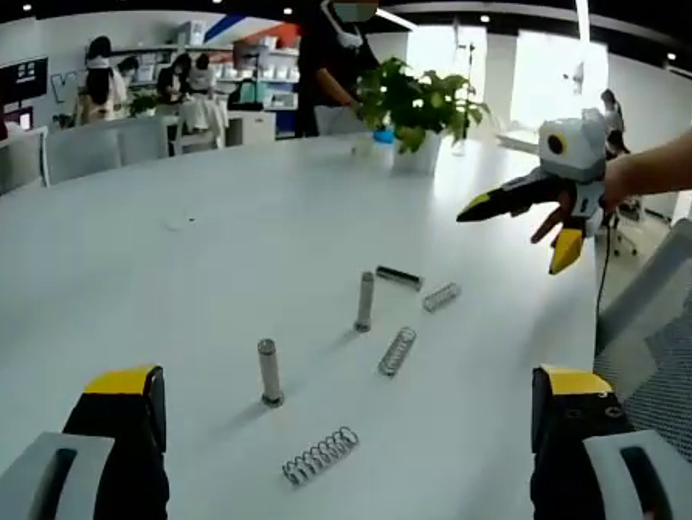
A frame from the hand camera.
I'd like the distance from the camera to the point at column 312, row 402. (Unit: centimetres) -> 22.7
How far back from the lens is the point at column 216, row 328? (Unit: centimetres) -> 28.6
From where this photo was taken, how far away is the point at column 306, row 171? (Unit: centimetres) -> 83.6
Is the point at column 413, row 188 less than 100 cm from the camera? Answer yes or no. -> yes
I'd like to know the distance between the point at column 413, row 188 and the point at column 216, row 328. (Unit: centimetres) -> 59.6
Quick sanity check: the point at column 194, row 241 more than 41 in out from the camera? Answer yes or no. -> no
